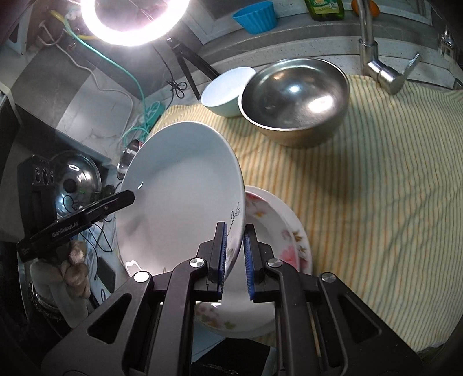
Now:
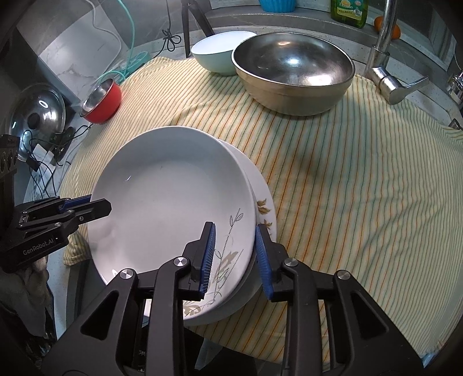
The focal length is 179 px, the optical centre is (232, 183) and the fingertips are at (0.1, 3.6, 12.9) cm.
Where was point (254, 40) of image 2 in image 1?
[254, 82]
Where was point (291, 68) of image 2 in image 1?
[294, 96]
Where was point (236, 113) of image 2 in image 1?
[259, 154]
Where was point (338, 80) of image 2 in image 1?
[338, 97]
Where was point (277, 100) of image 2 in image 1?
[291, 139]
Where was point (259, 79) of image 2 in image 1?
[269, 129]
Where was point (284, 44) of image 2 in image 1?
[280, 76]
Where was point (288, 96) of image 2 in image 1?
[298, 136]
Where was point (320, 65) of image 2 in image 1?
[318, 85]
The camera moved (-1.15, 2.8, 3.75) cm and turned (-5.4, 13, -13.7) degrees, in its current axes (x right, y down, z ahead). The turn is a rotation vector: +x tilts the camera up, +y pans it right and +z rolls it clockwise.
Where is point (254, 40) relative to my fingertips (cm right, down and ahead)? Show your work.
Match in image 1: (254, 82)
Lens distortion: too large to triangulate
Depth ~ 18.5 cm
Right of the camera ~ 3.0 cm
Down from the camera ~ -19.3 cm
Offset = (right, down, depth) - fingertips = (3.0, -19.3, 18.5) - (0.1, 3.6, 12.9) = (2.9, -22.9, 5.6) cm
Would the fingertips close on that exact spot? no
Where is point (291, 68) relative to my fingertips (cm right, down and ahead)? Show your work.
Match in image 1: (294, 96)
Lens distortion: too large to triangulate
Depth ~ 19.8 cm
Right of the camera ~ 8.0 cm
Down from the camera ~ -15.6 cm
Offset = (right, down, depth) - fingertips = (8.0, -15.6, 19.8) - (0.1, 3.6, 12.9) = (7.9, -19.2, 6.9) cm
Would the fingertips close on that exact spot? no
